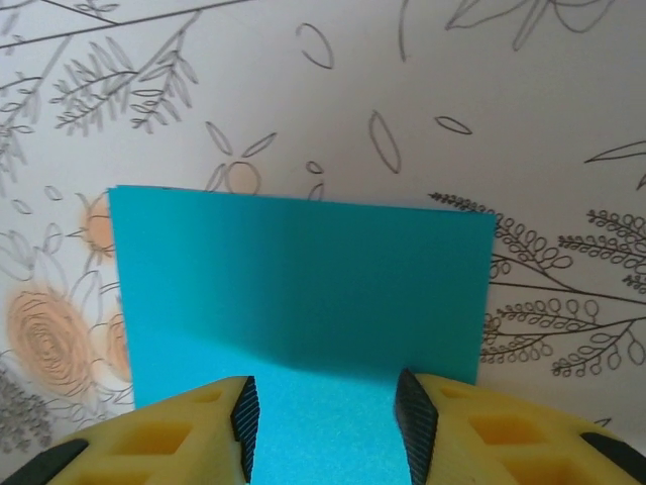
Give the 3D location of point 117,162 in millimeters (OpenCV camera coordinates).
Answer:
(-56, -21, 105)

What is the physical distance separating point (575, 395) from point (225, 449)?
0.07 metres

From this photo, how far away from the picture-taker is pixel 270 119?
88mm

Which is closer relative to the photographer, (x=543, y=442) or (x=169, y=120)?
(x=543, y=442)

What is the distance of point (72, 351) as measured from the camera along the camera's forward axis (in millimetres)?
130

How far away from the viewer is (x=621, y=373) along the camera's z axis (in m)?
0.08

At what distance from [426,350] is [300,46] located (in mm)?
71

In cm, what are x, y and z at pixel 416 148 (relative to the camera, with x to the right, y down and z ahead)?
(1.8, -1.9, 7.9)

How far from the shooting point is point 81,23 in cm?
9.9

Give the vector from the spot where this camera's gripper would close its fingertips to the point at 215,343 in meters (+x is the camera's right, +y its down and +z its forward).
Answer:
(-0.031, -0.008, 0.014)

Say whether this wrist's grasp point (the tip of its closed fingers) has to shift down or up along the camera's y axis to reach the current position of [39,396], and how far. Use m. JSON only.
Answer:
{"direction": "down", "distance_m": 0.021}

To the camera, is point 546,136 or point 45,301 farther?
point 45,301

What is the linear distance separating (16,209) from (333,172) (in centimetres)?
10.6

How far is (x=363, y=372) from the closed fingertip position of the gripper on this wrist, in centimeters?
0.9

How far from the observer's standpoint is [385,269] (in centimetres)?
8.7

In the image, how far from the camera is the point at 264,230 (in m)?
0.09

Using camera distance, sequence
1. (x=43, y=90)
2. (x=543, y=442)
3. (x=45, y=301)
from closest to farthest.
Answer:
(x=543, y=442), (x=43, y=90), (x=45, y=301)

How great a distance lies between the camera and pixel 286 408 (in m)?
0.10

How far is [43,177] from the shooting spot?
0.380 feet

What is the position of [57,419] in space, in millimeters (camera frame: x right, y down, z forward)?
(-98, 65, 143)

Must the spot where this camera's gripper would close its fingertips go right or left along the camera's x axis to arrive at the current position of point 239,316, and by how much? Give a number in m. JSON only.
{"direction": "left", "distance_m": 0.024}

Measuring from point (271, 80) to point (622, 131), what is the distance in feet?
0.22

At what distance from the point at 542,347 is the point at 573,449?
0.079 ft

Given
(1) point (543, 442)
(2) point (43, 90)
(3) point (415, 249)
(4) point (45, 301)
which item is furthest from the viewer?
(4) point (45, 301)

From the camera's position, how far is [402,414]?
0.301ft

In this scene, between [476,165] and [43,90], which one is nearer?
[476,165]

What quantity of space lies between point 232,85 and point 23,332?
0.388 feet
